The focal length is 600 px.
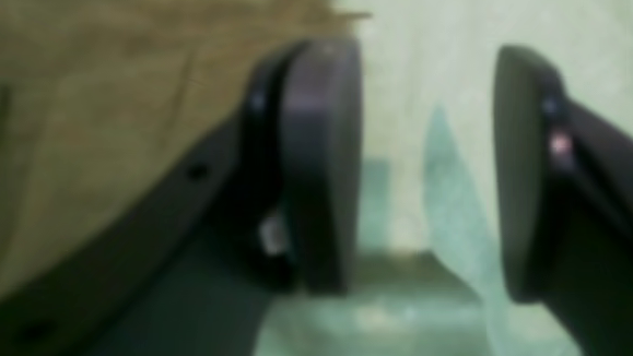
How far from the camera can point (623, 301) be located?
7.2 centimetres

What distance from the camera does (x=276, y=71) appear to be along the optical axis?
0.307ft

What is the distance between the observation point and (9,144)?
17.2 centimetres

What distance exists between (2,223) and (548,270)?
14.4 cm

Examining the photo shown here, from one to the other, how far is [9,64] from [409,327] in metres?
0.138

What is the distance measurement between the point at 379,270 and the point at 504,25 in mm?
89

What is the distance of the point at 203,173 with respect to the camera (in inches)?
3.52

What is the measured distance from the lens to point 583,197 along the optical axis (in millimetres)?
78

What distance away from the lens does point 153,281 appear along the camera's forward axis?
0.228 ft

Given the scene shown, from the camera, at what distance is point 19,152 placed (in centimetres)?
17.3

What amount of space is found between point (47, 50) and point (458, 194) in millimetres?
125

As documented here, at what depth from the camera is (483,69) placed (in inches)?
7.34

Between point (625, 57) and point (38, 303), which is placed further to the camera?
point (625, 57)

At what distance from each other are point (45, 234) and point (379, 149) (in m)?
0.095

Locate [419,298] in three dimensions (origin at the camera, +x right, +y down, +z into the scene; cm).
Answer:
(3.4, 3.9, 19.7)

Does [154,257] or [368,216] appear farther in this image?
[368,216]

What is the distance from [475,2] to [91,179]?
124mm

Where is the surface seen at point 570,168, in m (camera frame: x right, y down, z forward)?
(0.036, -0.001, 0.080)

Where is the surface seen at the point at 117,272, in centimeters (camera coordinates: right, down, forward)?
(-2.1, 1.0, 7.0)

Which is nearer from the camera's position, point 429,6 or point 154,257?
point 154,257

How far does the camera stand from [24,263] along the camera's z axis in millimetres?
177
